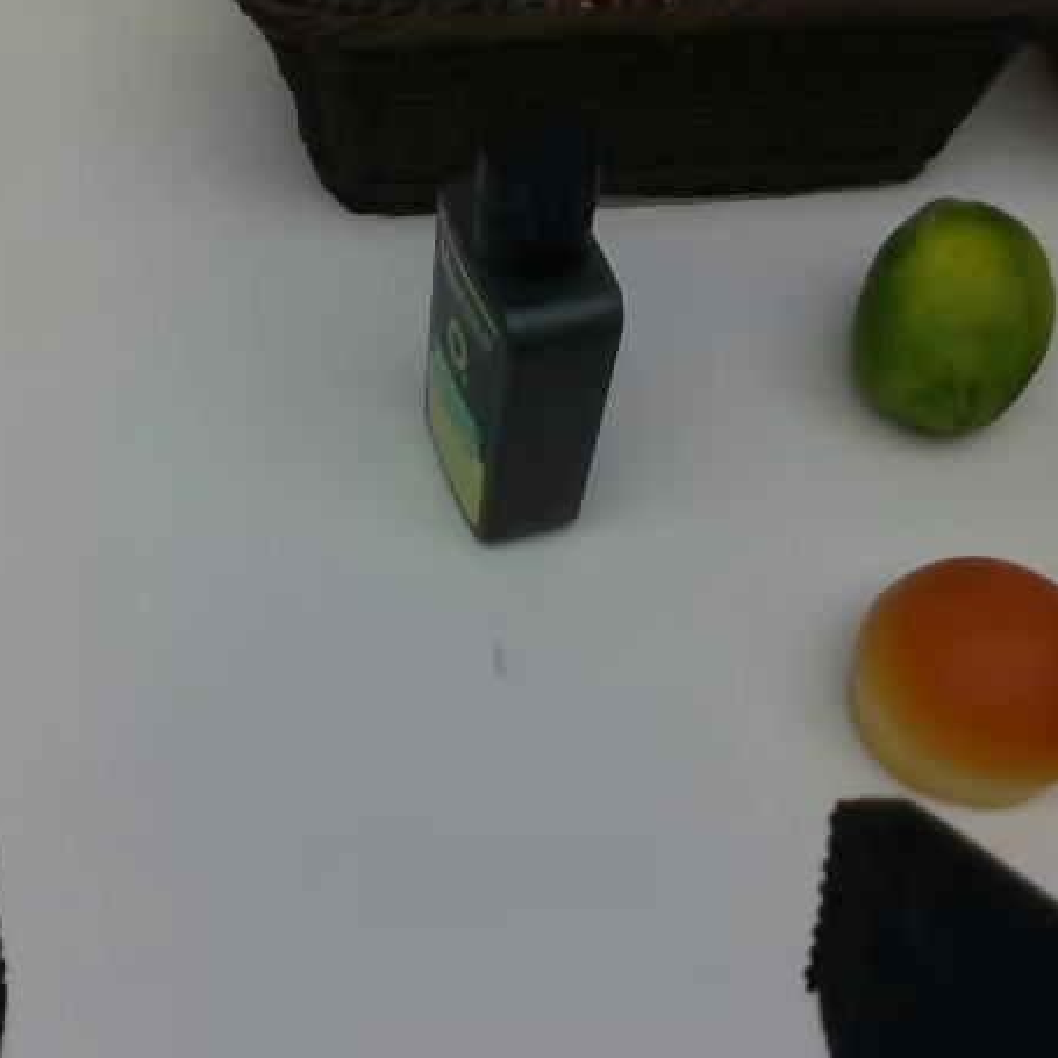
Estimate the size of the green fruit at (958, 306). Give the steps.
Physical span ≈ 7.3 cm
Opposite edges: (917, 430), (992, 205)
Apparent span = √((992 − 917)² + (430 − 205)²) = 237 px
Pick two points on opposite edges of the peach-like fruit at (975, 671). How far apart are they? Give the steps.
Physical span ≈ 6.4 cm
Opposite edges: (975, 559), (975, 805)
Apparent span = 805 − 559 = 246 px
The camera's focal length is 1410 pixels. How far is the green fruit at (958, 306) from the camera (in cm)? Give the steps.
Distance from the camera = focal length × physical span / apparent span = 1410 × 7.3 / 237 = 43.4 cm
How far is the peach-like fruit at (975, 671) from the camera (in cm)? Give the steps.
Distance from the camera = focal length × physical span / apparent span = 1410 × 6.4 / 246 = 36.7 cm
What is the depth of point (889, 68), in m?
0.474
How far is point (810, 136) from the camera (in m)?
0.501
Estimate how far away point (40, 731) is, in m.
0.396
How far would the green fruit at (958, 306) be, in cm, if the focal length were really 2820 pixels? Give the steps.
Distance from the camera = focal length × physical span / apparent span = 2820 × 7.3 / 237 = 86.9 cm
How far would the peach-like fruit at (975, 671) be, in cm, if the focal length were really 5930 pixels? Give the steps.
Distance from the camera = focal length × physical span / apparent span = 5930 × 6.4 / 246 = 154.3 cm
